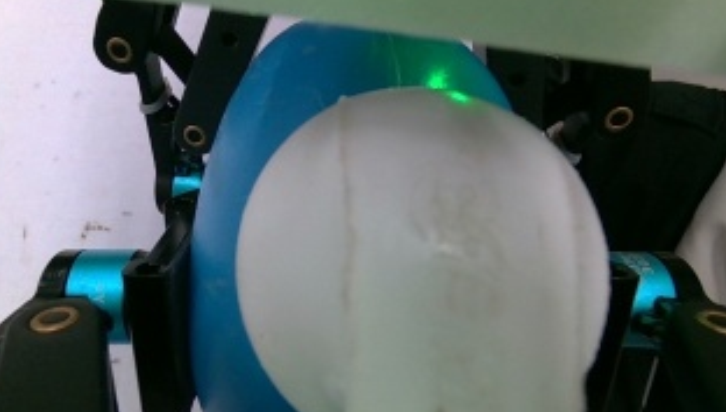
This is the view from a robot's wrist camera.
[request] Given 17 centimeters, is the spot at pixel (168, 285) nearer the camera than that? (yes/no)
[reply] Yes.
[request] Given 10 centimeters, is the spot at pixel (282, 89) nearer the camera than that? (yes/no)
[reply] Yes.
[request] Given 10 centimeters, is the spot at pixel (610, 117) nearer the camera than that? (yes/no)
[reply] No.
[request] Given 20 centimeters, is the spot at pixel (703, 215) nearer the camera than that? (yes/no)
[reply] No.
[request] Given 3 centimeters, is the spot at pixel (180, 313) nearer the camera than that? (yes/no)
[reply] No.
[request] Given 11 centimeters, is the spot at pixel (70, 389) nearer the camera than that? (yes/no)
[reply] Yes.
